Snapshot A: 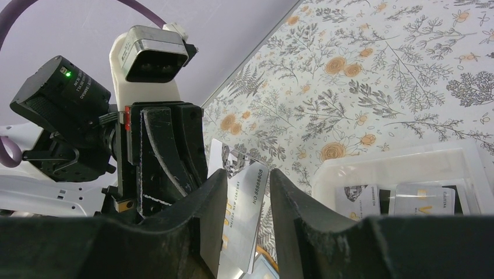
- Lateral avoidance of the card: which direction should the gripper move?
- Left.
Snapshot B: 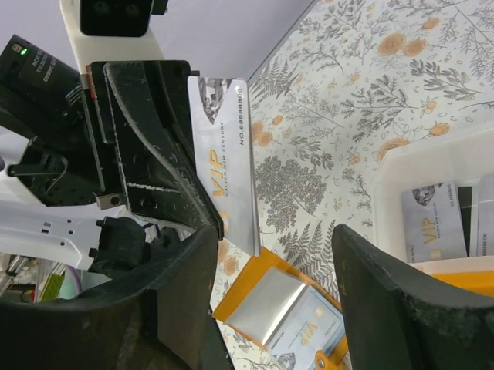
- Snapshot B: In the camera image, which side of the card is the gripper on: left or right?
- Left.
